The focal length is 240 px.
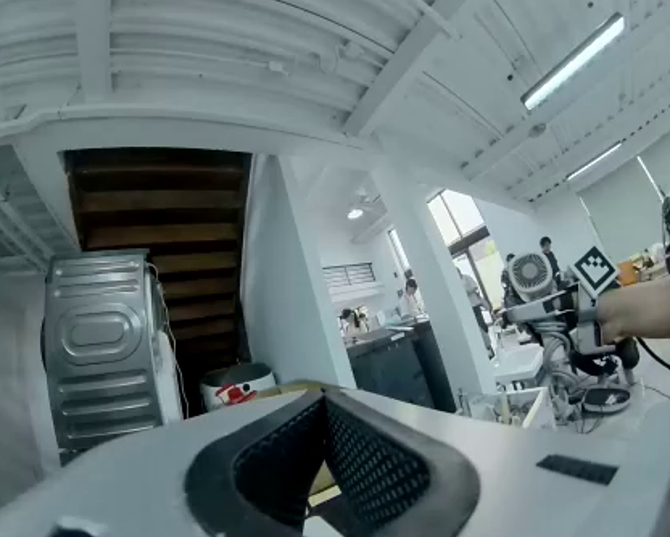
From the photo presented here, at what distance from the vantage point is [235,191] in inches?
71.83

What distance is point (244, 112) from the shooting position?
1.245m

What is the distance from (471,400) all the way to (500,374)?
694mm

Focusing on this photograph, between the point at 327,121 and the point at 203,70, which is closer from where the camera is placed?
the point at 203,70

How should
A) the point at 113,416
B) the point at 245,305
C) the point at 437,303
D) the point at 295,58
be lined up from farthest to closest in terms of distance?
the point at 245,305 > the point at 437,303 > the point at 295,58 > the point at 113,416

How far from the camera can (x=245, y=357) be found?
2624 mm

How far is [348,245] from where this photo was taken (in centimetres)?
533.5

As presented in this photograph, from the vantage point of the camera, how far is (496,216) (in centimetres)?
525.2

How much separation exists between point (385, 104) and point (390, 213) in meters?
0.827

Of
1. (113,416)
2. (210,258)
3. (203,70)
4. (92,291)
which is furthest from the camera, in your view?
(210,258)

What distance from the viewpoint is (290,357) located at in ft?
5.338

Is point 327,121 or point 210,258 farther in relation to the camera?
point 210,258

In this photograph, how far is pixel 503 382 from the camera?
1.585 meters

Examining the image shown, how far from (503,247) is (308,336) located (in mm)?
5657

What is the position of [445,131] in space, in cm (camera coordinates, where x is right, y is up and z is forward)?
(115.4, 141.1, 223.6)

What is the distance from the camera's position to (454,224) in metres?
6.066

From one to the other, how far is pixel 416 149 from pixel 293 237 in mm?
1796

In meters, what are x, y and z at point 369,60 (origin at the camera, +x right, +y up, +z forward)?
(0.251, 1.392, 1.344)

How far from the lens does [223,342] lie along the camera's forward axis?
2.592 metres

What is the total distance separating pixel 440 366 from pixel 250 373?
139.0cm

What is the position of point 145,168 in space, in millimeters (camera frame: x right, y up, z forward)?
(-1236, 665, 1281)

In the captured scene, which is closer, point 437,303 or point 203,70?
point 203,70

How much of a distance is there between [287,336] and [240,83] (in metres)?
1.690
